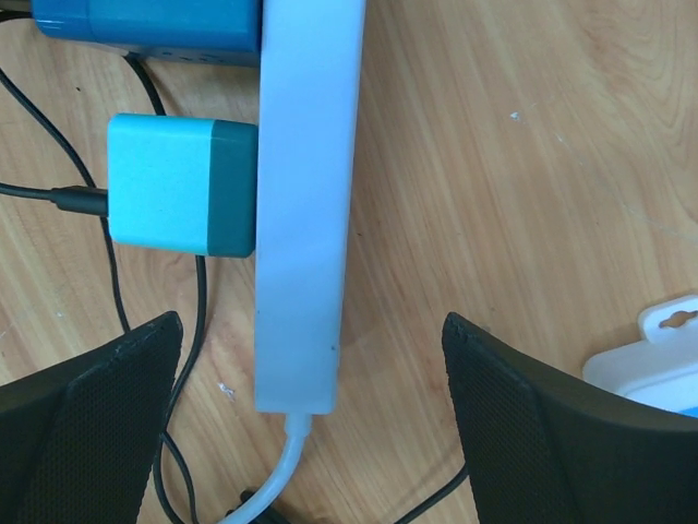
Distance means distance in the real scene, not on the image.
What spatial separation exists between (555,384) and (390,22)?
13.7cm

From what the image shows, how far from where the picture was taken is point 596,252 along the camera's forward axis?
0.609 feet

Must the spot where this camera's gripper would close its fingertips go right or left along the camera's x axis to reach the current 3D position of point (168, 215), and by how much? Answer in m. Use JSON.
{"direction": "left", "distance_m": 0.042}

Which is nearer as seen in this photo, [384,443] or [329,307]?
[329,307]

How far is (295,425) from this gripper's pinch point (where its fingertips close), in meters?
0.048

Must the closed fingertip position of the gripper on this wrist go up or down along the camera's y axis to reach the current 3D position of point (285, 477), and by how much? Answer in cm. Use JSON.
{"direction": "down", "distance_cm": 6.6}

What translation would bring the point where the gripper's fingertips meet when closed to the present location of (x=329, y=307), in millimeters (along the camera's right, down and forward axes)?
(6, -5, -4)

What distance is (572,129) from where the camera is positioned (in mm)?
175

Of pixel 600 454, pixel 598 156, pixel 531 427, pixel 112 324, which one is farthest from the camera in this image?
pixel 112 324

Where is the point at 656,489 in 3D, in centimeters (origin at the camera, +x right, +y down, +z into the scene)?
(3.6, 2.7, 5.6)

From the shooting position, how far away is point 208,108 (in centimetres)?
17.8

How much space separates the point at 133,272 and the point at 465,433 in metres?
0.146

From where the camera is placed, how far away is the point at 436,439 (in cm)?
20.7

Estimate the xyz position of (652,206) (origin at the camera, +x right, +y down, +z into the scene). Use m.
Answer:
(0.115, -0.021, 0.181)

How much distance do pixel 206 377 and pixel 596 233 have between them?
171 millimetres

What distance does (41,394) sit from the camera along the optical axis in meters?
0.079

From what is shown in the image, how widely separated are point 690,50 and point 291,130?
14.6 centimetres

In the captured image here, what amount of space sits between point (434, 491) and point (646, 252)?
0.442 ft

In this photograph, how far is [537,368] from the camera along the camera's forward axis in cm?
9.9

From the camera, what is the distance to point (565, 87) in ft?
0.565

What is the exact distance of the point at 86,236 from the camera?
7.55 inches

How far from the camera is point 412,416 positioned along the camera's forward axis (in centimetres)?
20.5

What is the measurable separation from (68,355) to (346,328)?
0.126 meters

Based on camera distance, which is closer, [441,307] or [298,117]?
[298,117]

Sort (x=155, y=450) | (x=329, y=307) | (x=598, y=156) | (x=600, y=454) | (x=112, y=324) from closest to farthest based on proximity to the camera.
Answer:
1. (x=600, y=454)
2. (x=155, y=450)
3. (x=329, y=307)
4. (x=598, y=156)
5. (x=112, y=324)

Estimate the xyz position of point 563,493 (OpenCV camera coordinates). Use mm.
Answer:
(33, 35, 73)

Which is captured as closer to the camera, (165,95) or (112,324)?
(165,95)
